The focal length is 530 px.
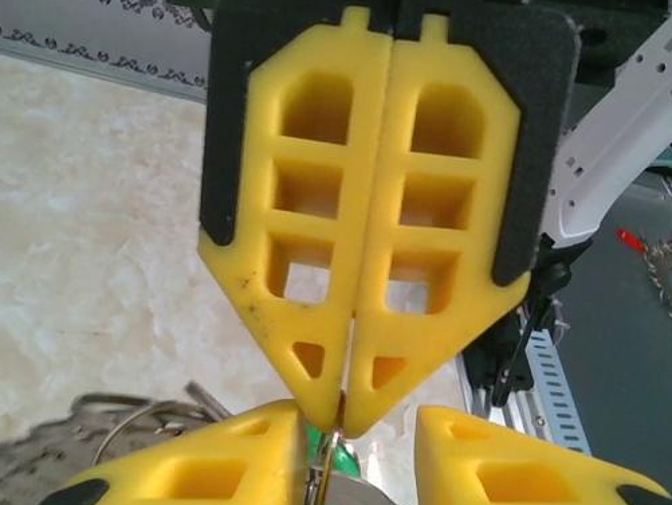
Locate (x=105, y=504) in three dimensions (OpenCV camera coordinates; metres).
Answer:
(-0.026, 0.029, 0.061)

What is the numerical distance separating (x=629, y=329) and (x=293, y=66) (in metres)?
0.669

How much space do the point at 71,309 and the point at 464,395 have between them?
13.67 inches

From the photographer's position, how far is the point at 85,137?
0.533 m

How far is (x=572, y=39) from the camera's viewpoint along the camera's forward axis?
0.235 feet

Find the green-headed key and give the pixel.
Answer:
(338, 461)

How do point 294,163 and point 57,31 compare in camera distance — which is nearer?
point 294,163

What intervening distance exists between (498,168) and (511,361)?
477 mm

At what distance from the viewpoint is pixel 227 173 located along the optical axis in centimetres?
7.9

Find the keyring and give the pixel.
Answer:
(140,427)

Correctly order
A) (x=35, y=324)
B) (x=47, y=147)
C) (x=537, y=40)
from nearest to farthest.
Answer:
1. (x=537, y=40)
2. (x=35, y=324)
3. (x=47, y=147)

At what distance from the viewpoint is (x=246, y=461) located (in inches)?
2.81

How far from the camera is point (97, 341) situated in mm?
414

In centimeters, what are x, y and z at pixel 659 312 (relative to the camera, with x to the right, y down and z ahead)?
(41.9, 7.8, 66.4)

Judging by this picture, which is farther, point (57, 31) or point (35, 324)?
point (57, 31)

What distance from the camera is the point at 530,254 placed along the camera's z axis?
0.254 ft

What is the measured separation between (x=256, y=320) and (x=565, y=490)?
4.9 centimetres

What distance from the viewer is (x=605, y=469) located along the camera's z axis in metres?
0.067

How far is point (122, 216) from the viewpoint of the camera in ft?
1.609
